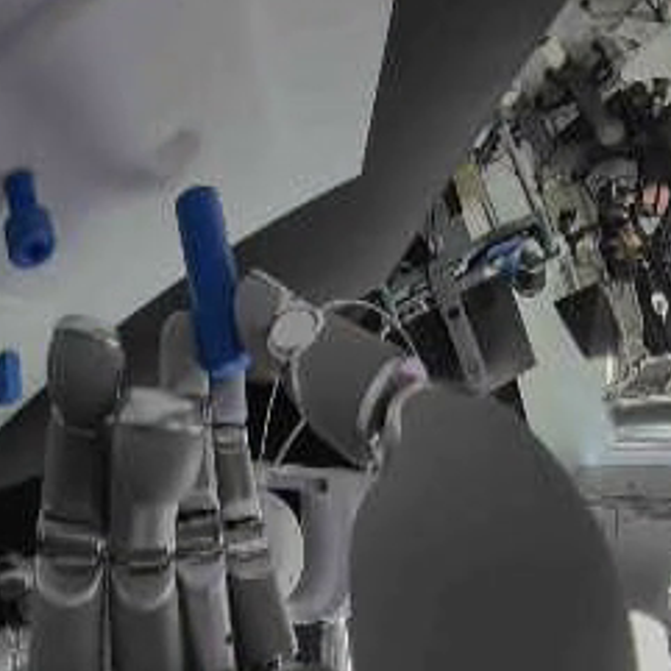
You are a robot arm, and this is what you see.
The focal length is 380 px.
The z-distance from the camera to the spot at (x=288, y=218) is 0.23 m.
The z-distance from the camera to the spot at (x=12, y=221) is 0.07 m.
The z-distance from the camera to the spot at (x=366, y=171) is 0.23 m.
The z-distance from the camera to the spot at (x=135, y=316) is 0.22 m.
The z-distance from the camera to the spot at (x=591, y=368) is 3.29 m.
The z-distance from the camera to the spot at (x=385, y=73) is 0.15 m.
